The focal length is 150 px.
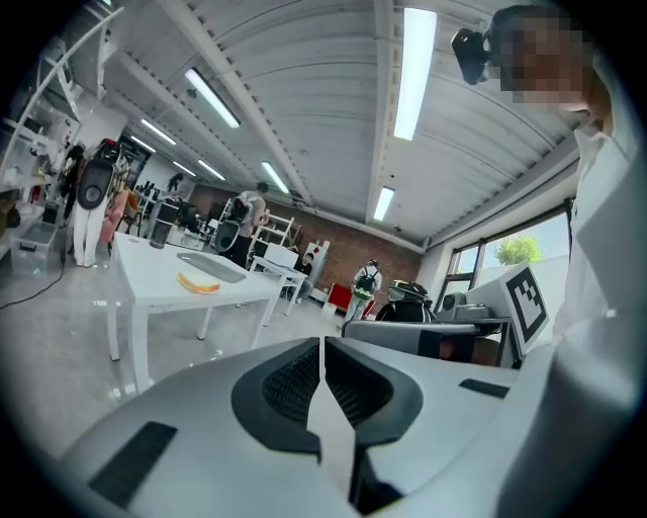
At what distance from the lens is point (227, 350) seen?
3.658 ft

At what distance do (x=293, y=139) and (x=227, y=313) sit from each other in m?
3.005

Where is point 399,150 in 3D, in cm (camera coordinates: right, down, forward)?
(107.1, -153.8, 170.9)

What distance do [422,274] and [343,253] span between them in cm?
228.7

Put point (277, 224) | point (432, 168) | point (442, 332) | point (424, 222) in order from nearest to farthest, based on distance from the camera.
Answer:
1. point (442, 332)
2. point (432, 168)
3. point (424, 222)
4. point (277, 224)

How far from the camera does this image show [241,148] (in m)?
3.060

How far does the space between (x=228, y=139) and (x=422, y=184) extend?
14.098 ft

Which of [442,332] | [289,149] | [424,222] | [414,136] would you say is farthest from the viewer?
[424,222]

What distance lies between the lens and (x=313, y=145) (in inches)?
91.44

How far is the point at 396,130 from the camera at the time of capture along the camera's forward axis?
1138mm

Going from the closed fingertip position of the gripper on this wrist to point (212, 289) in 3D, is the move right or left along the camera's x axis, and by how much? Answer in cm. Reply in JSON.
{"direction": "left", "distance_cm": 40.5}

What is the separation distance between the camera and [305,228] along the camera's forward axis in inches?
188.88

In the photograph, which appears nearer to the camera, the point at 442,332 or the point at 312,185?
the point at 442,332

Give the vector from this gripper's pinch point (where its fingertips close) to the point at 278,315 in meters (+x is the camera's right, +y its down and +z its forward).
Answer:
(-0.720, 0.824, 2.267)

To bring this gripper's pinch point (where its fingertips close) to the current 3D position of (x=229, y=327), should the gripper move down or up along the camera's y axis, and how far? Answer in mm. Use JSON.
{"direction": "down", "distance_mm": 664}

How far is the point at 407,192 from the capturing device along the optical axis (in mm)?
2483

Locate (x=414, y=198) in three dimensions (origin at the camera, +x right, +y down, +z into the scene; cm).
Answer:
(176.2, -119.3, 253.6)

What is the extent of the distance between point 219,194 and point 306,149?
4.512 metres

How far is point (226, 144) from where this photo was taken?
3.004 metres

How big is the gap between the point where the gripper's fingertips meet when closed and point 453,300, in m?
0.122

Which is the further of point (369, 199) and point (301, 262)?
point (301, 262)

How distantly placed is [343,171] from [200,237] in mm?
3871

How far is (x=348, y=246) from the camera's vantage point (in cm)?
448.5

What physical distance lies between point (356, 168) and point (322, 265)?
8.997ft

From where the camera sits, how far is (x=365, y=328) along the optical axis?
11.5 cm

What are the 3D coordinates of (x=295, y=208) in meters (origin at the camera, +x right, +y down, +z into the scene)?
(-0.890, -1.770, 4.959)

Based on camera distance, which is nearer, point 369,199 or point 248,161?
point 369,199
